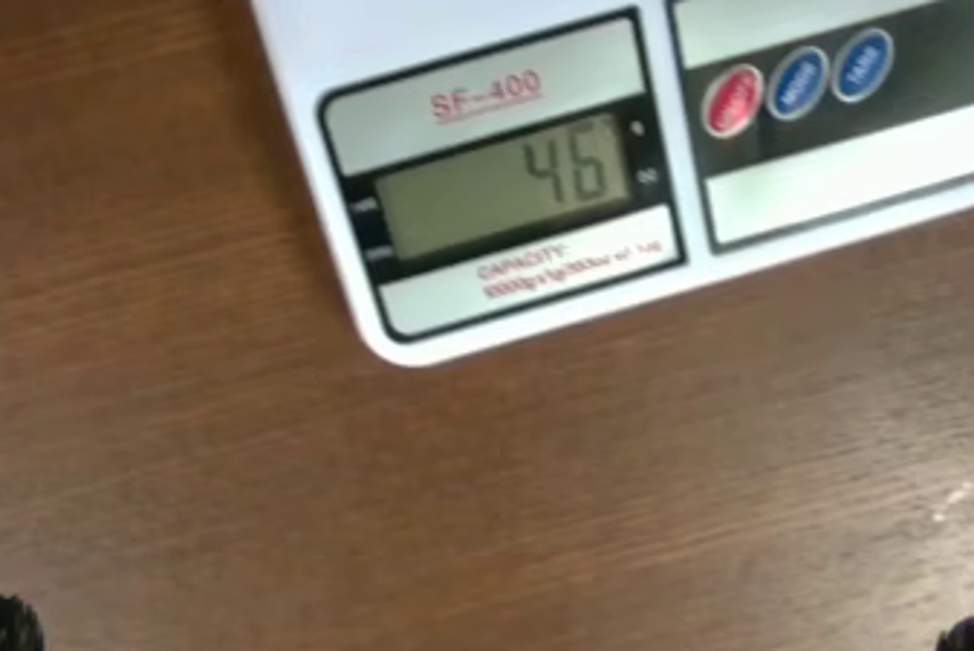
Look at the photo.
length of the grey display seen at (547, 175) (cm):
5.1
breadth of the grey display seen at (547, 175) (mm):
18
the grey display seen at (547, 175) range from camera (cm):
19.8
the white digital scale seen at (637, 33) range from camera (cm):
19.0
